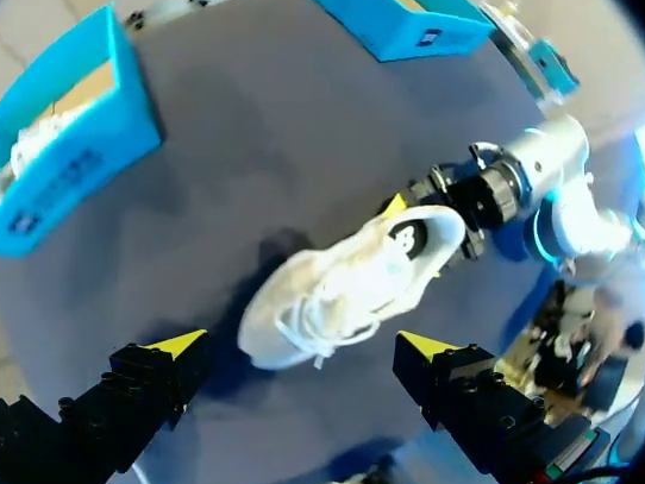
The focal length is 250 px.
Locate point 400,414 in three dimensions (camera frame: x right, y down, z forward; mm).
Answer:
(138, 290, 339)

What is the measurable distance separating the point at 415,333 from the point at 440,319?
0.172ft

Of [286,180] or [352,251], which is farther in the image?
[286,180]

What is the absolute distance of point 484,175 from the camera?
226mm

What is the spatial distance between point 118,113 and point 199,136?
5.23 inches

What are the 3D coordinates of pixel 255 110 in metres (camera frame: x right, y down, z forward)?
(-0.096, -0.195, 0.324)

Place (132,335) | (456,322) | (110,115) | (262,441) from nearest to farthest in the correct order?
(110,115) → (132,335) → (262,441) → (456,322)

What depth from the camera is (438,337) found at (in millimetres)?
362

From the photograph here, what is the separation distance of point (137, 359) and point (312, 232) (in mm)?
279

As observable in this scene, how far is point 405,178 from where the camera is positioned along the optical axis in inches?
14.47

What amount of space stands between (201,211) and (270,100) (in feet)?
0.638

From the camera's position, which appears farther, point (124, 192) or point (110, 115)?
point (124, 192)

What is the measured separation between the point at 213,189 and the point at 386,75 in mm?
367

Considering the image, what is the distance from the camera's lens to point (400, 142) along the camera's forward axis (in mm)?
372

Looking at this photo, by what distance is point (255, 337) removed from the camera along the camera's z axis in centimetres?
24.5

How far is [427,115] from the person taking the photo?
1.292 ft

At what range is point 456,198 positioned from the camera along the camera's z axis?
0.931 feet

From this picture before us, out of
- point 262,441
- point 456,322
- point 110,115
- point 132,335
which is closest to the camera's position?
point 110,115

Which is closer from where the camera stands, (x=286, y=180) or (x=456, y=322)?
(x=286, y=180)

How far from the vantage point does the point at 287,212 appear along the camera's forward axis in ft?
1.060

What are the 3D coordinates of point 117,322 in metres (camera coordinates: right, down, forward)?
(-0.288, 0.117, 0.255)

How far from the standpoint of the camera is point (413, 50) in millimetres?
373

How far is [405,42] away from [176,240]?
50.5cm
